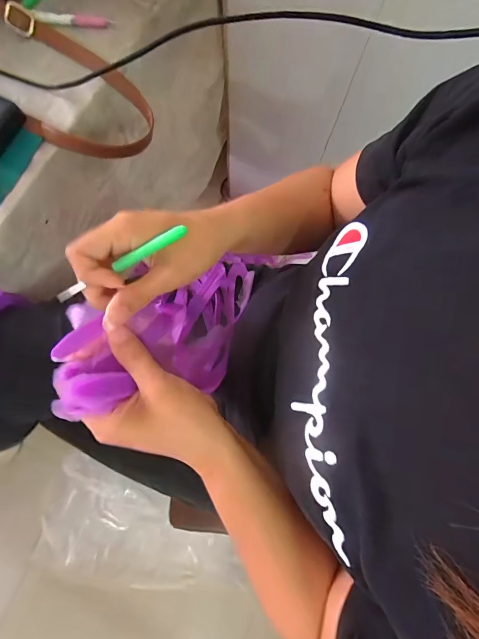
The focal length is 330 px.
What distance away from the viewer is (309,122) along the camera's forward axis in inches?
29.32

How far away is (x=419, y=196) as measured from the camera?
0.223 m

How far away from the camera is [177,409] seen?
9.35 inches

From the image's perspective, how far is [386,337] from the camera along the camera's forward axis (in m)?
0.224

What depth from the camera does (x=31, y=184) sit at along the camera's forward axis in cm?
36.5

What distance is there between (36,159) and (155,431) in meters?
0.353

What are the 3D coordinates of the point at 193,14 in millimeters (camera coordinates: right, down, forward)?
(-66, -440, 451)

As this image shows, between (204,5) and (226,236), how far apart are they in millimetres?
440

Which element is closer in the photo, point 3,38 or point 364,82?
point 3,38

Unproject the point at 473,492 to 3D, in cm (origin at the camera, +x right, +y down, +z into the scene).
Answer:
(10.9, 8.1, 16.5)

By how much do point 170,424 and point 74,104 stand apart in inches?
15.60

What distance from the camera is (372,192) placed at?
28.7 cm

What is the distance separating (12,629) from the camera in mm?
1169

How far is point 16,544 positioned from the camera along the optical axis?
50.21 inches

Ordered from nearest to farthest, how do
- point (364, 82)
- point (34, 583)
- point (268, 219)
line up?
point (268, 219), point (364, 82), point (34, 583)

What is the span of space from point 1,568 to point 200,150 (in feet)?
5.139

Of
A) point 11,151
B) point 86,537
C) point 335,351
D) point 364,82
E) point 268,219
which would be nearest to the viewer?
point 335,351

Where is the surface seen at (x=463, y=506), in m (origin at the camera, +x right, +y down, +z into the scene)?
(0.105, 0.087, 0.165)

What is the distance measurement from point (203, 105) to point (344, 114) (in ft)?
1.004

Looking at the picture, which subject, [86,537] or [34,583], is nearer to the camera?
[86,537]

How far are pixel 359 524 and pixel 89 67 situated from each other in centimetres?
53.8

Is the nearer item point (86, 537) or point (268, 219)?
point (268, 219)

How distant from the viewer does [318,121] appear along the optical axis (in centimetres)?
73.8
